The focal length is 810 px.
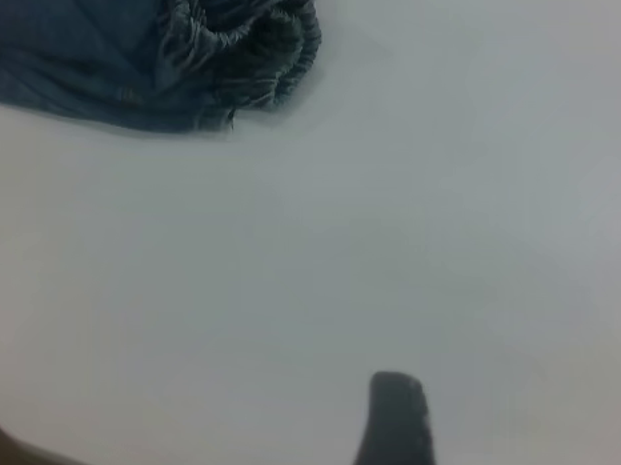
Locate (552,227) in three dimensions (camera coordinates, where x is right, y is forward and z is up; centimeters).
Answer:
(14.0, 47.2, 0.3)

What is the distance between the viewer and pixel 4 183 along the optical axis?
0.49 m

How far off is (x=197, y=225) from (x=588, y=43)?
290 mm

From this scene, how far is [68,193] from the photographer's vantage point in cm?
48.3

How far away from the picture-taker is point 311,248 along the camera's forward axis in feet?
1.52

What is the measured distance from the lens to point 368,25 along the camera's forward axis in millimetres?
553

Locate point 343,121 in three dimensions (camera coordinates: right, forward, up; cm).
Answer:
(2.1, 50.9, 7.0)

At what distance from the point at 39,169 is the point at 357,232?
0.20m

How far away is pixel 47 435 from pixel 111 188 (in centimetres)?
14.7

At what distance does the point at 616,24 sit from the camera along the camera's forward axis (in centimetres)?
55.4

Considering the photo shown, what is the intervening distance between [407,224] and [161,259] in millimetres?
142

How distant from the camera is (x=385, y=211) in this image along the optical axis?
0.48 meters

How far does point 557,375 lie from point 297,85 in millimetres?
237

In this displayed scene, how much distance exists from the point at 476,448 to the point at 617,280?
0.420 ft

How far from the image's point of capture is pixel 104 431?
413 mm

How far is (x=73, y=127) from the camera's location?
50.8 centimetres

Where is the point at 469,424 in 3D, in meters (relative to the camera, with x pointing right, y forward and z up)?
(0.081, 0.416, -0.097)

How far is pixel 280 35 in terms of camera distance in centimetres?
47.5

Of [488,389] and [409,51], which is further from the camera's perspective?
[409,51]
